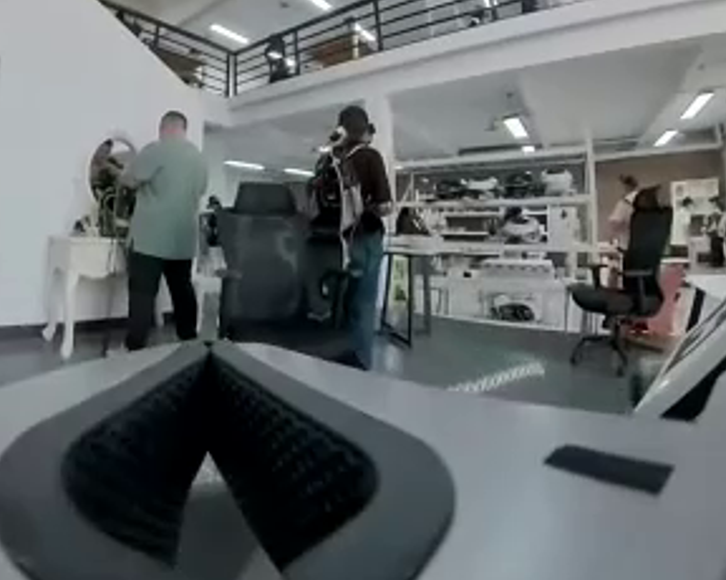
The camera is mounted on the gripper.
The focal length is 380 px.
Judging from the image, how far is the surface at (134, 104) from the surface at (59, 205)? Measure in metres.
1.00

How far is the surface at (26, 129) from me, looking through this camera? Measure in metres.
1.56

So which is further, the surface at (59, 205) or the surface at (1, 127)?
surface at (59, 205)

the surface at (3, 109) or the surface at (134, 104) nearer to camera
surface at (3, 109)

